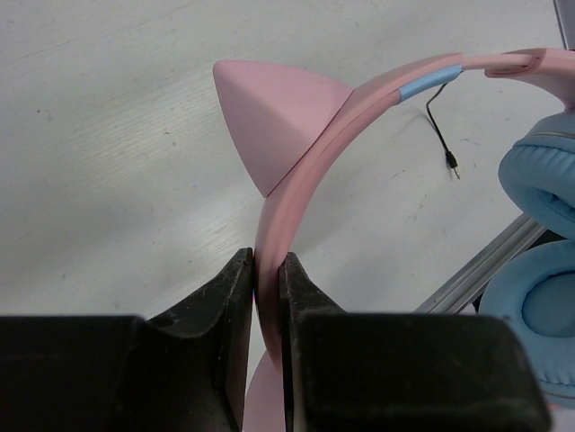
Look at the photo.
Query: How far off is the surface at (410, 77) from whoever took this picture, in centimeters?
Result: 11.7 cm.
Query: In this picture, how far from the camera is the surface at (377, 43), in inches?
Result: 14.3 in.
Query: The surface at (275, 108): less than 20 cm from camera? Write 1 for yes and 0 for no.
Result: 1
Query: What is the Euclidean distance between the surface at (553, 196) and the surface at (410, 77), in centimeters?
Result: 8.8 cm.
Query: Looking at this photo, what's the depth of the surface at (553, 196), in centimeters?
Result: 14.8 cm.
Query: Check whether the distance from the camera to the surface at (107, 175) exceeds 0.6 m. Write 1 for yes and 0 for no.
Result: 0
